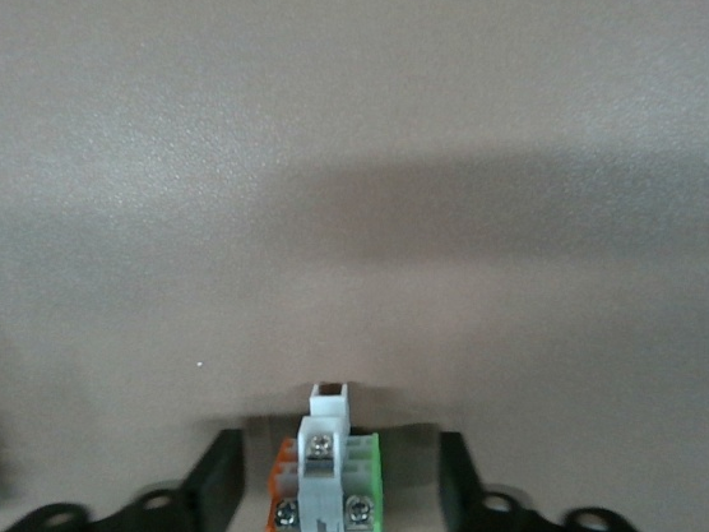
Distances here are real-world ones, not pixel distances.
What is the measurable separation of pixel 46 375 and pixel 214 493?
7.1 centimetres

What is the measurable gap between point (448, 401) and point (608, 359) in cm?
5.2

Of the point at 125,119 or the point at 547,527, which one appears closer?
the point at 547,527

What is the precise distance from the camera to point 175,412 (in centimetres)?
15.8

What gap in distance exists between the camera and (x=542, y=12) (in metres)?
0.136

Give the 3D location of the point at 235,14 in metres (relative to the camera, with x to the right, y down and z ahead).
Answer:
(-0.033, -0.069, 0.139)

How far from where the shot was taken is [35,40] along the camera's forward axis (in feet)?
0.467

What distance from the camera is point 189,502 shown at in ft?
0.390

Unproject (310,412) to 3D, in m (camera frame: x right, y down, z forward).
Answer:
(-0.014, 0.047, 0.156)

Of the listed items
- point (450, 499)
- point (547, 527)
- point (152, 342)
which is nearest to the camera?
point (547, 527)

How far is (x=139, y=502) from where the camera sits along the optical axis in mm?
113

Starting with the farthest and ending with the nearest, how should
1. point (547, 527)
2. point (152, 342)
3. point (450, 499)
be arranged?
1. point (152, 342)
2. point (450, 499)
3. point (547, 527)

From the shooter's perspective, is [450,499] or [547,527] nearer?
[547,527]

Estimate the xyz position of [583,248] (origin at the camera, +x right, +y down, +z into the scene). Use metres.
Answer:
(0.068, -0.005, 0.145)

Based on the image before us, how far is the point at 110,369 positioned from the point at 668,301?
175 millimetres

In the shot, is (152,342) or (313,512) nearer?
(313,512)

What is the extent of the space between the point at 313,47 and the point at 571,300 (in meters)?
0.106

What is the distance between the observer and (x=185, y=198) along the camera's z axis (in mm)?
148

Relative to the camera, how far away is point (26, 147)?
0.483ft

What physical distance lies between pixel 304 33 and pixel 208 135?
0.039 meters

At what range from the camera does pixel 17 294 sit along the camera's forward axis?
0.506ft

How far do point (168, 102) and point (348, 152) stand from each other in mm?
53

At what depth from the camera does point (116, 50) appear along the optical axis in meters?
0.142
